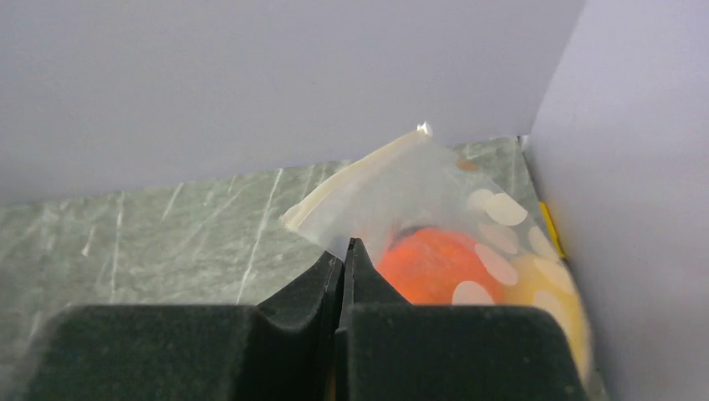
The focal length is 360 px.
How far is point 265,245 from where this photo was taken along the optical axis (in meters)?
0.463

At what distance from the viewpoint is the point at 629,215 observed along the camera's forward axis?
29.9cm

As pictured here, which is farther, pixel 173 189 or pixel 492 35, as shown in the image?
pixel 173 189

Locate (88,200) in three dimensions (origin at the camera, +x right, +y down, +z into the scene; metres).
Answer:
(-0.406, 0.003, 0.534)

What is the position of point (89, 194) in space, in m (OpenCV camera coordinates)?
(-0.406, -0.007, 0.538)

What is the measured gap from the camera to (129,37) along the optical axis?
0.326 metres

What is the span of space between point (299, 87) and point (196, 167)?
0.210 metres

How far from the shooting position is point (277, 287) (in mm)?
434

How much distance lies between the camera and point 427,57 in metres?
0.371

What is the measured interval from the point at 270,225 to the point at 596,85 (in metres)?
0.389

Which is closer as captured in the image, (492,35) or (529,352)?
(529,352)

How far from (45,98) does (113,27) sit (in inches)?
5.43

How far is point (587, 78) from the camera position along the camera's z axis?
0.335 m

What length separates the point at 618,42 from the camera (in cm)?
28.7

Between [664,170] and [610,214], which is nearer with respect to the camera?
[664,170]

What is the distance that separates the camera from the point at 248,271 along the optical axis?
0.448m

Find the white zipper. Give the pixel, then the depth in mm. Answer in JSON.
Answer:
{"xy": [351, 179], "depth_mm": 176}

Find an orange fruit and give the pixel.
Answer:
(436,263)

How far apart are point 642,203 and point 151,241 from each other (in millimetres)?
547
